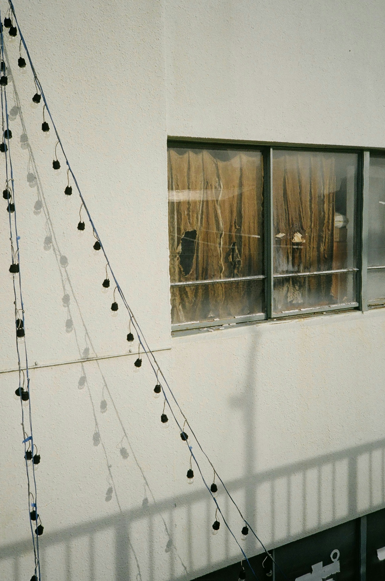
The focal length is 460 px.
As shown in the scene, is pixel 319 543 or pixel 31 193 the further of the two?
pixel 319 543

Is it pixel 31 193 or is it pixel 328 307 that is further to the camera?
pixel 328 307

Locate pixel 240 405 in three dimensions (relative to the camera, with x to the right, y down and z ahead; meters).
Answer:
(0.36, 0.86, 3.41)

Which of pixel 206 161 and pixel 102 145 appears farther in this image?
pixel 206 161

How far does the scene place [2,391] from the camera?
2660 mm

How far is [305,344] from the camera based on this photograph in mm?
3693

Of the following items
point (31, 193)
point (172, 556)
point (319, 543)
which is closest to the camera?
point (31, 193)

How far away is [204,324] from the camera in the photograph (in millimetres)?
3428

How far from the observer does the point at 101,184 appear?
2.85m

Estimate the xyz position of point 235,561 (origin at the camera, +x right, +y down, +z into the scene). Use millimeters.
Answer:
(325, 2046, 3453)

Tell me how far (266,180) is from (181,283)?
1.07 meters

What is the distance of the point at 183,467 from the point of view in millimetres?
3225

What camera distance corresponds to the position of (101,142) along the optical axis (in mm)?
2832

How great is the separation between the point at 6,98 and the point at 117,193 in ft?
2.64

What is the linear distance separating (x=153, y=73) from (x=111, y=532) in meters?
3.00

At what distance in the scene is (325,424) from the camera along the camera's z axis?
383 cm

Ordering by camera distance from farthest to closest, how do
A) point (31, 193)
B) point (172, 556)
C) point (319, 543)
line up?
1. point (319, 543)
2. point (172, 556)
3. point (31, 193)

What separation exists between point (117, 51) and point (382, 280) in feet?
9.78

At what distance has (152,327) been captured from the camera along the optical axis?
10.0ft

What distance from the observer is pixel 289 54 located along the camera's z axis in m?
3.40

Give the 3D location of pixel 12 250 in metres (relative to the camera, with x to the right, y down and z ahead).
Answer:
(-1.04, -0.23, 2.63)

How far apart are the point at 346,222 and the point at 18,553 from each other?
11.4 feet

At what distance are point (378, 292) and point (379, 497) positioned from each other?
6.11 feet
